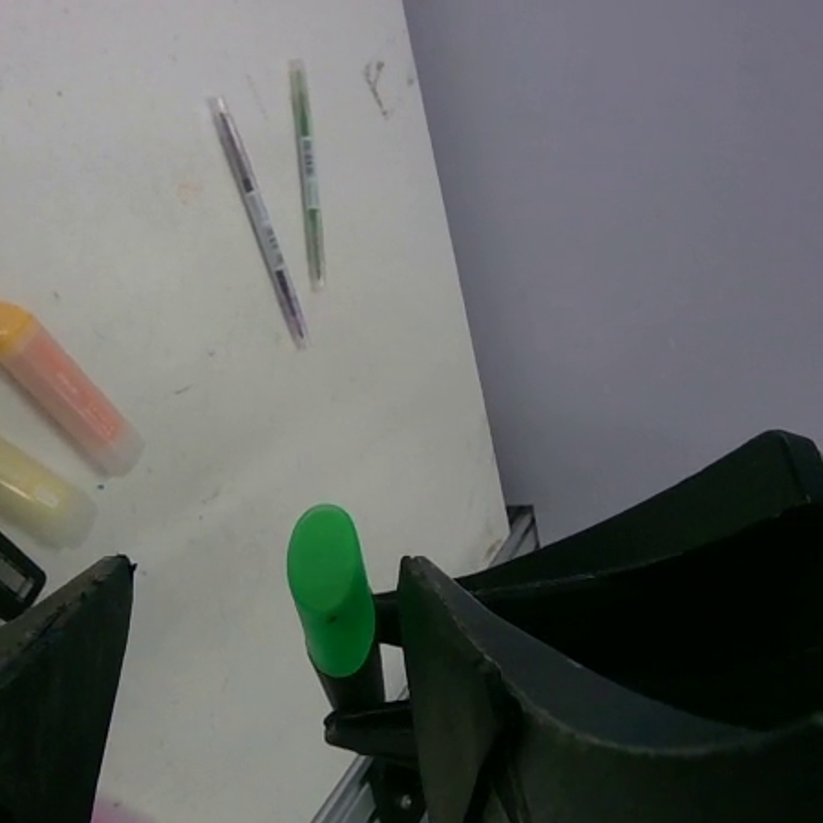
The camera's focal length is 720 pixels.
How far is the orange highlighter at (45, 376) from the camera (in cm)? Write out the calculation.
Actual size ≈ 2.2 cm
Endpoints: (29, 392), (68, 356)
Apparent size = √((68 - 29)² + (392 - 356)²) = 53 px
Distance = focal length · actual size / apparent size = 720 · 2.2 / 53 = 29.9 cm
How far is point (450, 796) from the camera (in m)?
0.100
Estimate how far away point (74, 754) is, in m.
0.105
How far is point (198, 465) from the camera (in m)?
0.374
